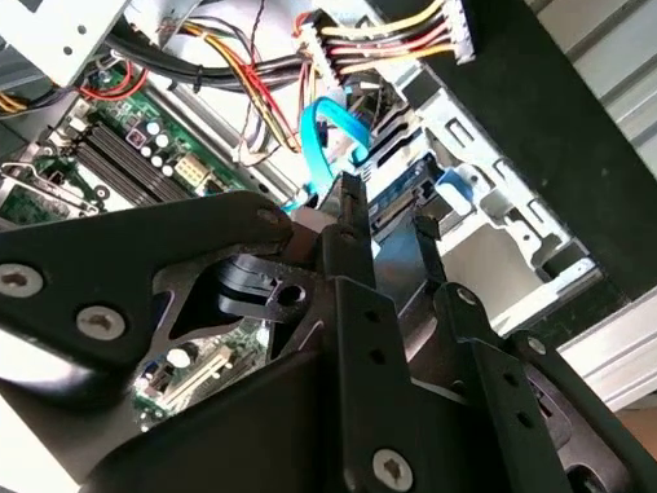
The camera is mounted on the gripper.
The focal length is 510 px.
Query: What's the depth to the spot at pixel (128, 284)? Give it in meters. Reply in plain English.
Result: Along the camera's viewing axis, the spot at pixel (128, 284) is 0.078 m out.
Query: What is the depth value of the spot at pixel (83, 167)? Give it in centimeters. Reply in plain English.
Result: Along the camera's viewing axis, the spot at pixel (83, 167) is 37.2 cm out.
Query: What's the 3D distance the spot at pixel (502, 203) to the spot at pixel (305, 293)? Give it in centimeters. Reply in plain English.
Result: distance from the spot at pixel (502, 203) to the spot at pixel (305, 293) is roughly 13.3 cm
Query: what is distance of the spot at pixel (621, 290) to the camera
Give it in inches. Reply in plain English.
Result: The spot at pixel (621, 290) has a depth from the camera of 8.1 in.
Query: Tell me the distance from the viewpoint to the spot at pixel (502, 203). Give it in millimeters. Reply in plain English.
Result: The spot at pixel (502, 203) appears at a camera distance of 216 mm.
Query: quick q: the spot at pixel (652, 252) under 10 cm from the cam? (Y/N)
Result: N
